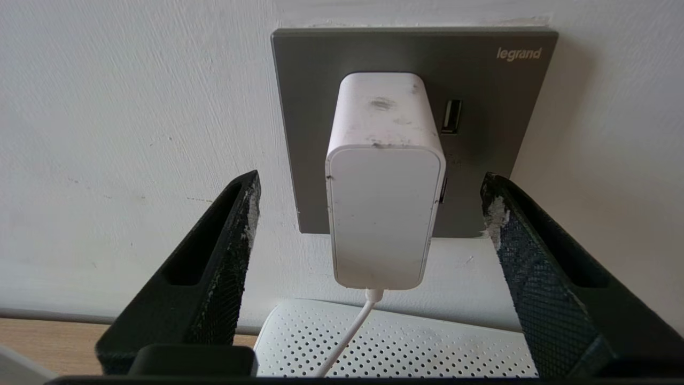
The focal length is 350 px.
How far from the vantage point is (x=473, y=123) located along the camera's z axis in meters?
0.12

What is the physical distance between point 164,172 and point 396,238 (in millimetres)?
110

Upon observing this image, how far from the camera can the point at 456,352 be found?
0.20m

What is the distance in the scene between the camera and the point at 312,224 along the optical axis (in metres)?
0.15

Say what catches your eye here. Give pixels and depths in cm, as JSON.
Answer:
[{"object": "router", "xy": [428, 347], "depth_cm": 20.4}, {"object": "dark grey wall socket", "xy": [310, 107], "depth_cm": 11.6}, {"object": "white adapter", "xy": [384, 214], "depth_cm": 9.1}]

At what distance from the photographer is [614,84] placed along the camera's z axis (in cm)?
11.1

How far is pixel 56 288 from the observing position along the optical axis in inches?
8.75

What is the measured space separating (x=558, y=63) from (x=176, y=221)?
0.17 meters

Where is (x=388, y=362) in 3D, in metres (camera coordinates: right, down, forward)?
(0.026, 0.095, 0.199)

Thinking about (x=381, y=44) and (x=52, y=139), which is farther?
(x=52, y=139)

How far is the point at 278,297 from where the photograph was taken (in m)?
0.22

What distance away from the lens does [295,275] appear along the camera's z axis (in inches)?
7.92

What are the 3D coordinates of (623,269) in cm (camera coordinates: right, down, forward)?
(13.6, 3.5, 16.6)

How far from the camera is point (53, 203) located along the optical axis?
0.17m

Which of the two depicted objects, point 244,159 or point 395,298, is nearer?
point 244,159

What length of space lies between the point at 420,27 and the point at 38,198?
19.4 centimetres

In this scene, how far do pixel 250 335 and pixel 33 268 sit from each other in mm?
139

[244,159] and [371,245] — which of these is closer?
[371,245]
